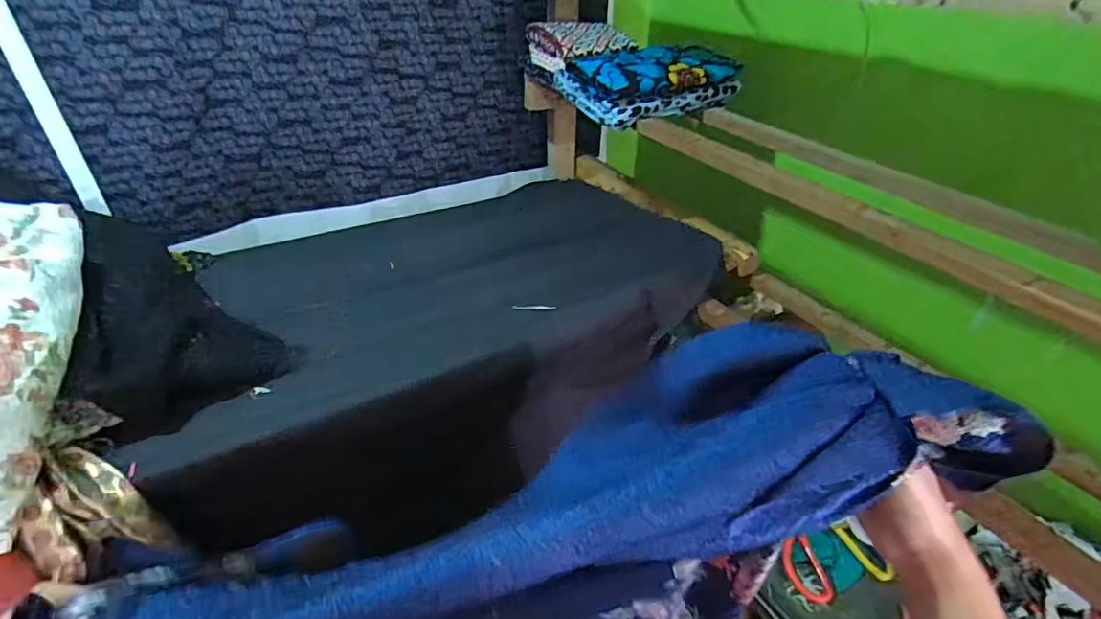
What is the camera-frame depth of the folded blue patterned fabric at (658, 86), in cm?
97.7
